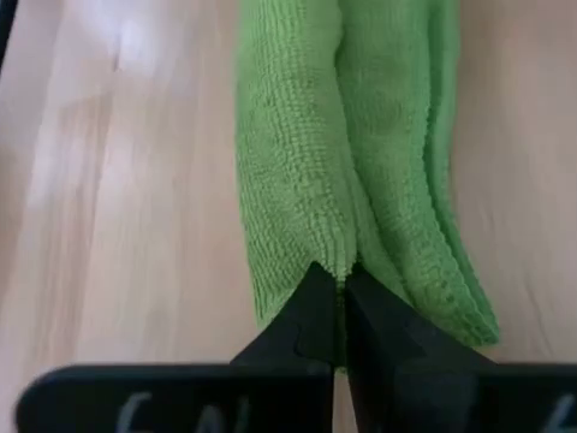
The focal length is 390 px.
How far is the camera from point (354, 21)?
0.413 feet

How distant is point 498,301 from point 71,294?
0.482ft

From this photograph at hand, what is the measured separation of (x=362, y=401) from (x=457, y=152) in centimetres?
7.2

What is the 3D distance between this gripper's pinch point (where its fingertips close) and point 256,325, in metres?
0.031

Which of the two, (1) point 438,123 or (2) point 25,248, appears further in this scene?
(2) point 25,248

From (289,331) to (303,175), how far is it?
50mm

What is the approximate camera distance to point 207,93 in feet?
0.493

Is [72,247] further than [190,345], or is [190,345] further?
[72,247]

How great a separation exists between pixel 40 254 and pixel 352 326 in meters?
0.141

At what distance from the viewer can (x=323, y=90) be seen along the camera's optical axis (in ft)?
0.373

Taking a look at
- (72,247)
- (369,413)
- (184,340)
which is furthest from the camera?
(72,247)

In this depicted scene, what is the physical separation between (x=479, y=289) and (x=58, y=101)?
19.2 centimetres

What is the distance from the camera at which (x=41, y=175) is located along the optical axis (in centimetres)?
17.7

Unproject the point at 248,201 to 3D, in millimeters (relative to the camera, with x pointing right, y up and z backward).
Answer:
(-12, 5, -119)

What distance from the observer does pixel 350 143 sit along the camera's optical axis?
11.7 centimetres

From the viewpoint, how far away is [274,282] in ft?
0.365

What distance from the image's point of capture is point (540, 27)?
0.107 m

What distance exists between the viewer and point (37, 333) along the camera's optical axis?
0.154m

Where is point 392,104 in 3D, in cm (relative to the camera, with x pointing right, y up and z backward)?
(3.1, 3.4, -11.6)

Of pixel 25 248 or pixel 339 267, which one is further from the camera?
pixel 25 248

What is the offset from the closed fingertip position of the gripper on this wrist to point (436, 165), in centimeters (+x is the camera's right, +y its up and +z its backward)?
(2.6, 3.3, -0.1)

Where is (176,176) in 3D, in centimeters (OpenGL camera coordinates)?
(-4.1, 1.5, -14.7)

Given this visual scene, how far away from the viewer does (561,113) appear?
0.325 ft

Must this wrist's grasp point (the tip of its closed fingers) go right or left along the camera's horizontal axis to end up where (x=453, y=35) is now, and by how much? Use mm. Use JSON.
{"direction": "right", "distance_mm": 35}

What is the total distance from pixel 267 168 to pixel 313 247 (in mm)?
28

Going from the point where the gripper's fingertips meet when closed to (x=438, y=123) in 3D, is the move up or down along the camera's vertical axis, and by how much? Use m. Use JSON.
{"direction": "up", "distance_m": 0.046}

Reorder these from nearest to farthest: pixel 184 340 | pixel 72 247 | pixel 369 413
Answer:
pixel 369 413 < pixel 184 340 < pixel 72 247
